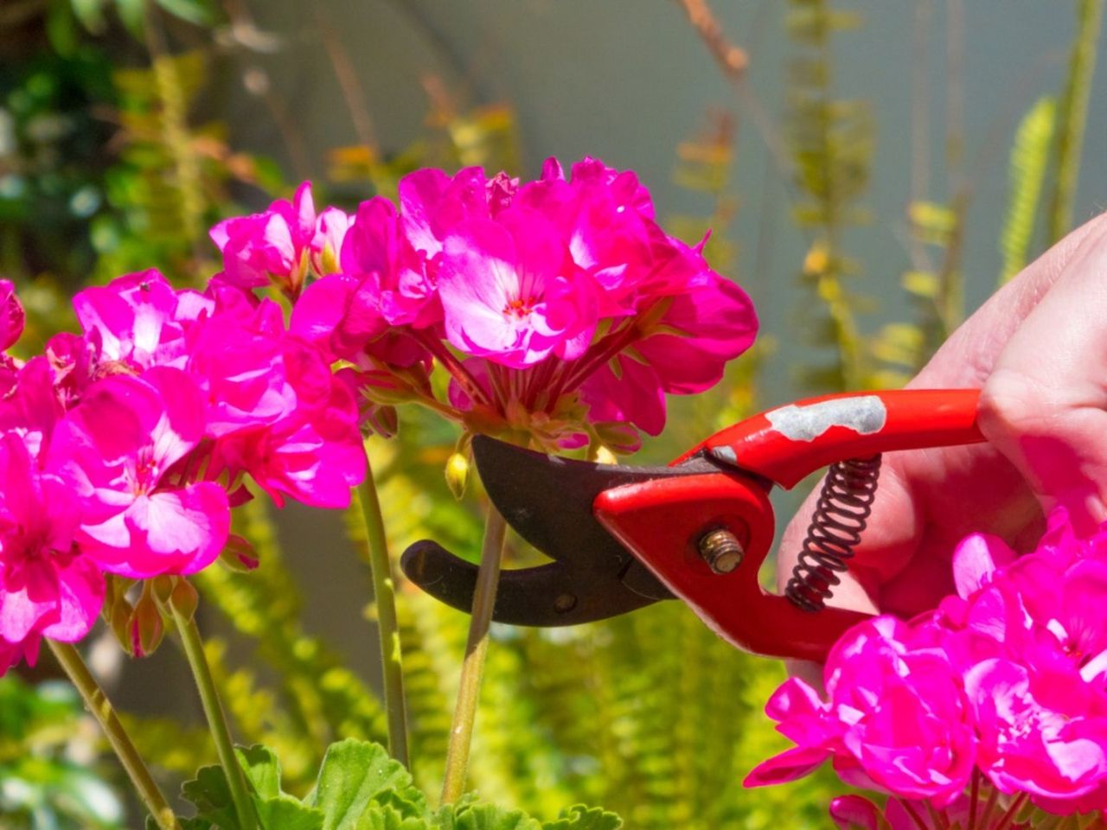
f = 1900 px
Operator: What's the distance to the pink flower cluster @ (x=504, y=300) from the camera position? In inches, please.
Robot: About 15.1 in.
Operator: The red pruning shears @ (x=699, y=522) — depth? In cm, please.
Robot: Looks like 43.5 cm.
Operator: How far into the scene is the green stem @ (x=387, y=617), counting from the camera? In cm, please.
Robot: About 40.9 cm.
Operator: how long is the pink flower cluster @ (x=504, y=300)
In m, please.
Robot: 0.112 m end to end.
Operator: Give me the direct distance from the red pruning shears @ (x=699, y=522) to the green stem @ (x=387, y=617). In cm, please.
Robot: Roughly 7.6 cm in a straight line.
